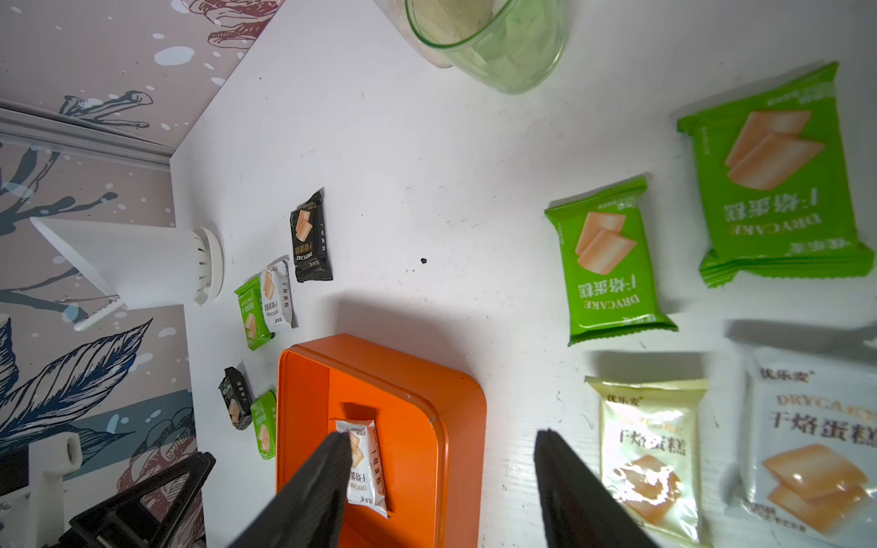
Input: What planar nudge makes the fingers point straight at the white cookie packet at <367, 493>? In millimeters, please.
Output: 66 to the left, 205 down
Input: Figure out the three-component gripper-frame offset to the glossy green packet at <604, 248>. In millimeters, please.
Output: 90 to the right, 23 up, 94 forward
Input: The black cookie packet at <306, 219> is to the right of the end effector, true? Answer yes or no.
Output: no
